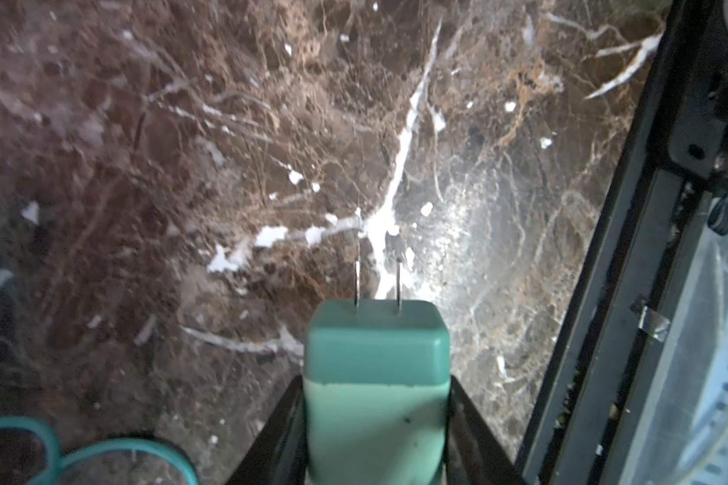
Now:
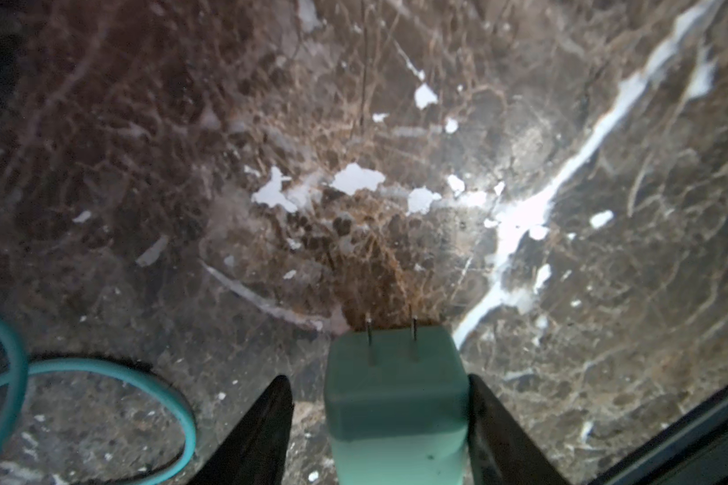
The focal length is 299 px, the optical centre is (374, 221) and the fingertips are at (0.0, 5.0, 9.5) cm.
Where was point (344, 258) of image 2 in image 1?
[277, 290]
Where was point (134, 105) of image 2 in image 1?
[124, 236]
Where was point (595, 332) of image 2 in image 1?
[464, 283]
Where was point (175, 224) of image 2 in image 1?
[159, 305]
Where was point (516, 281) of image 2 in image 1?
[394, 266]
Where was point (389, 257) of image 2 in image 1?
[307, 278]
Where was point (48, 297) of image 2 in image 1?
[69, 396]
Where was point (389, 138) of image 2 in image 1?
[282, 205]
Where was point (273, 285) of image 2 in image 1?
[234, 327]
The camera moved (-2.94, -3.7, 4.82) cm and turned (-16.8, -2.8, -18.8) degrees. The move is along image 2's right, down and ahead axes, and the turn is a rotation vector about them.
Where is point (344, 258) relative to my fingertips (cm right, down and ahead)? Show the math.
In image 1: (277, 290)
Lens distortion: small
Corrected for the turn = (277, 290) rotated by (16.8, 2.8, 18.8) degrees = (291, 171)
Parallax in y = 171 - 258 = -87 px
Pixels from centre = 171 - 221 = -50 px
Depth = (focal length × move down - pixels from centre × move ahead) / parallax = (299 × (-3.7) - (-50) × 4.82) / (-87) = (-1106.3 - (-241)) / (-87) = -865.3 / (-87) = 9.9 cm
Right of the camera = (x - centre x) × depth / focal length = (344 - 374) × 9.9 / 299 = -1.0 cm
Down from the camera = (y - centre y) × depth / focal length = (258 - 221) × 9.9 / 299 = 1.2 cm
Offset = (right, down, depth) - fingertips = (-1.0, 1.2, 9.9) - (0.0, 5.0, 9.5) = (-1.0, -3.8, 0.4) cm
Is that point where the fingertips would close? no
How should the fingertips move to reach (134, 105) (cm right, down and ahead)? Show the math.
In image 1: (124, 236)
Lens distortion: small, but non-square pixels can throw off triangulation
Depth by eye ≈ 7.9 cm
Right of the camera ≈ -6.4 cm
Down from the camera ≈ -2.9 cm
Offset = (right, down, depth) - fingertips = (-6.4, -2.9, 7.9) - (0.0, 5.0, 9.5) = (-6.4, -7.9, -1.6) cm
Is that point where the fingertips would close? no
